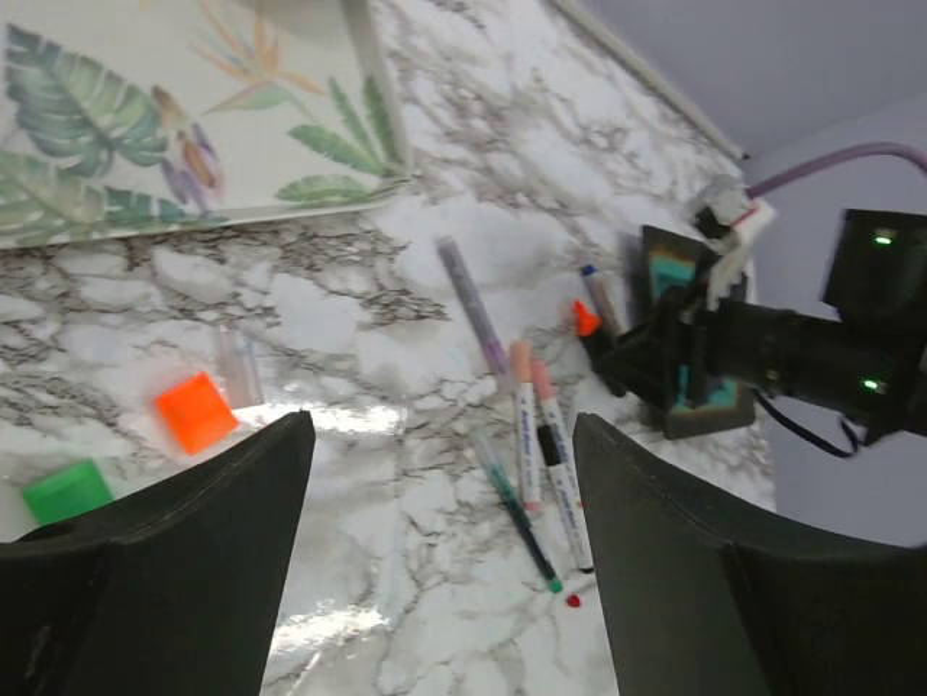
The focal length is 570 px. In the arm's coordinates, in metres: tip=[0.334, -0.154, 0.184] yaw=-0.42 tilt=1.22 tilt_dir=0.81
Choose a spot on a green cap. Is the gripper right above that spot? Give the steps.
Green cap: pixel (65, 492)
Where the gripper would land: (215, 450)
Offset right in the picture ≈ -0.062 m
Offset up in the picture ≈ -0.019 m
Picture right, in the arm's axes = (cos(yaw), sin(yaw)) = (cos(-0.42), sin(-0.42)) = (0.913, -0.408)
Picture up, in the arm's axes = (-sin(yaw), cos(yaw)) = (0.408, 0.913)
Move = offset right × picture right + offset up × picture up = -0.062 × (0.913, -0.408) + (-0.019) × (0.408, 0.913) = (-0.064, 0.008) m
Target = tip + move = (0.334, -0.154) + (-0.064, 0.008) = (0.270, -0.146) m
Length of the move = √((-0.064)² + 0.008²) = 0.064 m
Lined up (within 0.02 m)? 0.064 ≥ 0.02, so no
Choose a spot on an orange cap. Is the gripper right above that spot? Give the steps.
Orange cap: pixel (193, 411)
Where the gripper would land: (215, 450)
Offset right in the picture ≈ -0.016 m
Offset up in the picture ≈ 0.017 m
Picture right, in the arm's axes = (cos(yaw), sin(yaw)) = (cos(-0.42), sin(-0.42)) = (0.913, -0.408)
Picture up, in the arm's axes = (-sin(yaw), cos(yaw)) = (0.408, 0.913)
Move = offset right × picture right + offset up × picture up = -0.016 × (0.913, -0.408) + 0.017 × (0.408, 0.913) = (-0.008, 0.022) m
Target = tip + move = (0.334, -0.154) + (-0.008, 0.022) = (0.326, -0.132) m
Length of the move = √((-0.008)² + 0.022²) = 0.023 m
Lined up (within 0.02 m)? 0.023 ≥ 0.02, so no
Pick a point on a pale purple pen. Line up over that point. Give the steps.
Pale purple pen: pixel (472, 299)
Where the gripper would land: (215, 450)
Offset right in the picture ≈ 0.161 m
Offset up in the picture ≈ 0.109 m
Picture right, in the arm's axes = (cos(yaw), sin(yaw)) = (cos(-0.42), sin(-0.42)) = (0.913, -0.408)
Picture up, in the arm's axes = (-sin(yaw), cos(yaw)) = (0.408, 0.913)
Move = offset right × picture right + offset up × picture up = 0.161 × (0.913, -0.408) + 0.109 × (0.408, 0.913) = (0.191, 0.034) m
Target = tip + move = (0.334, -0.154) + (0.191, 0.034) = (0.525, -0.120) m
Length of the move = √(0.191² + 0.034²) = 0.194 m
Already lined up (within 0.02 m)? 0.194 ≥ 0.02, so no
